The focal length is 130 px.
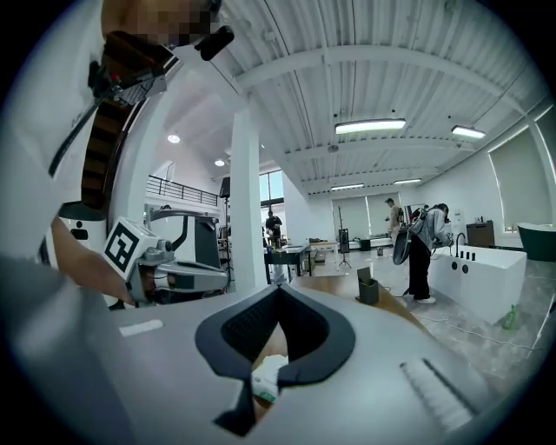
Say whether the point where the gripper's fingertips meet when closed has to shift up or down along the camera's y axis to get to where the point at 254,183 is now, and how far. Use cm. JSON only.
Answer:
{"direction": "up", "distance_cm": 41.7}

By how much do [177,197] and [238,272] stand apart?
6256 millimetres

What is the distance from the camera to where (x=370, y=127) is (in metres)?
1.445

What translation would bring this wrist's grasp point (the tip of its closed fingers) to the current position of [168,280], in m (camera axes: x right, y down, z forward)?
(-0.138, 0.025, 0.024)

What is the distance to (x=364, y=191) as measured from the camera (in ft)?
15.261

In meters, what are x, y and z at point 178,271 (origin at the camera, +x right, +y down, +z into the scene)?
(-0.131, 0.066, 0.138)

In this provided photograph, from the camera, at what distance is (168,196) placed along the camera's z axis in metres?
4.826

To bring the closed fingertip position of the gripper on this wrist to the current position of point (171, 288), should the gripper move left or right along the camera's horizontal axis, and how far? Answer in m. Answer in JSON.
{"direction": "left", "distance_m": 0.135}

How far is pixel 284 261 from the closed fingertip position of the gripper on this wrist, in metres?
1.531

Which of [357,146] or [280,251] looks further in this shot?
[357,146]

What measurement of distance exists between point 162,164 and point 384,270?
29.626 ft

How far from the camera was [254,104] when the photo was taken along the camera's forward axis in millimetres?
1366

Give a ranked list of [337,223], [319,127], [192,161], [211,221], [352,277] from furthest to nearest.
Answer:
[192,161] > [337,223] > [319,127] > [211,221] > [352,277]

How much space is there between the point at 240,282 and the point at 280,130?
2407 mm

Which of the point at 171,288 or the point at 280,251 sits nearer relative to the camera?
the point at 171,288

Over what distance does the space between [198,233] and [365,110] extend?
2.806 meters

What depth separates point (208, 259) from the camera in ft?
3.679

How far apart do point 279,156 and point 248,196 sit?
177.2cm

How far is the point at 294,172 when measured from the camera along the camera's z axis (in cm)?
345.4

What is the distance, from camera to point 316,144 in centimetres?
248.8

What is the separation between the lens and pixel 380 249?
12.251 ft

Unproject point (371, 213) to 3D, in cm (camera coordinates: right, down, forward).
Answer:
(361.7, -27.5, 459.3)

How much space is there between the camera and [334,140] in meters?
2.260

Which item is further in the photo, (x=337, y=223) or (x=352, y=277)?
(x=337, y=223)

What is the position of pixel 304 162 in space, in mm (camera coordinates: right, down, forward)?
(636, -1504, 3244)

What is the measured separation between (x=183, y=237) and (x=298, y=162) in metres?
3.085

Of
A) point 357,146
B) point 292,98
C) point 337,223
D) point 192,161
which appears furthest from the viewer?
point 192,161
